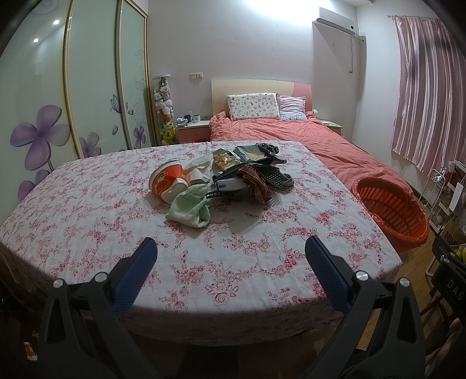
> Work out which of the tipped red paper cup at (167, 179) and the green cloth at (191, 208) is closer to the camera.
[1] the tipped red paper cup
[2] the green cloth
[2] the green cloth
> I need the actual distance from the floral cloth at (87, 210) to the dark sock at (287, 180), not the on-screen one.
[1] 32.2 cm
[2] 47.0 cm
[2] 47.0 cm
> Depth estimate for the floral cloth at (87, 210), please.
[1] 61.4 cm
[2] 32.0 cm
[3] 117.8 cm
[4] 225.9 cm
[2] 32.0 cm
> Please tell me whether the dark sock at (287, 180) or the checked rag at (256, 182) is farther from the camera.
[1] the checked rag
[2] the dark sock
[2] the dark sock
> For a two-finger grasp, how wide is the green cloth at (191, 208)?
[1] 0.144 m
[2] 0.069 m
[2] 0.069 m
